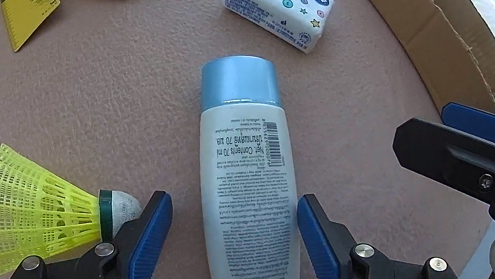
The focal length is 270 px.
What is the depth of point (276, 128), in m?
0.129
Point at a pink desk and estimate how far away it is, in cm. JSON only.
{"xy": [103, 99], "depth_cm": 14.5}
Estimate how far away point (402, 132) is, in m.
0.084
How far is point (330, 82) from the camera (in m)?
0.186
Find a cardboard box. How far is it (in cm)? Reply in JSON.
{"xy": [428, 4], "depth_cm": 17.5}
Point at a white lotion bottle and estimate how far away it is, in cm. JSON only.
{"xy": [248, 203], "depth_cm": 11.4}
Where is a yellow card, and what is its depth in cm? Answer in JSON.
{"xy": [29, 4], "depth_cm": 15.0}
